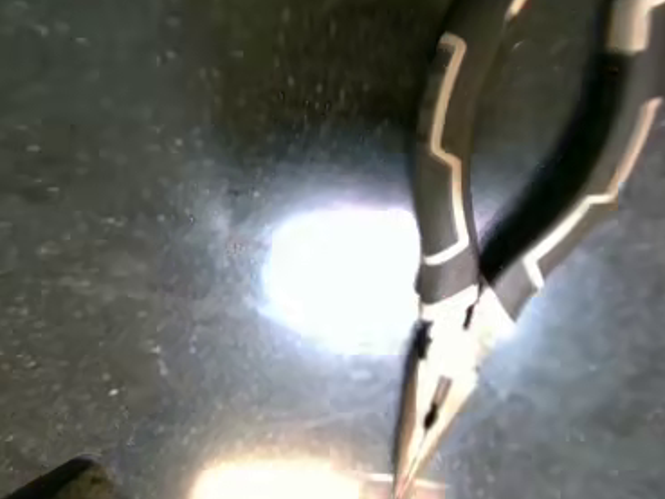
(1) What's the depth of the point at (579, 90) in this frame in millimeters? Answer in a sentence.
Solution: The point at (579, 90) is at a depth of 162 mm.
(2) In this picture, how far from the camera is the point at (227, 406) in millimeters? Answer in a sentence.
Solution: From the viewpoint of this photo, the point at (227, 406) is 192 mm away.
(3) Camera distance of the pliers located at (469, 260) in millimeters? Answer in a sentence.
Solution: The pliers located at (469, 260) is at a depth of 172 mm.
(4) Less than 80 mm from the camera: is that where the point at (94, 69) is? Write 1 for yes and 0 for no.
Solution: 0
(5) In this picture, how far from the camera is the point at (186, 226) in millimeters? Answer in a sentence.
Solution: The point at (186, 226) sits 173 mm from the camera.
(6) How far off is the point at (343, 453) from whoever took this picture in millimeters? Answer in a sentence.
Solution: Looking through the camera, the point at (343, 453) is about 199 mm away.
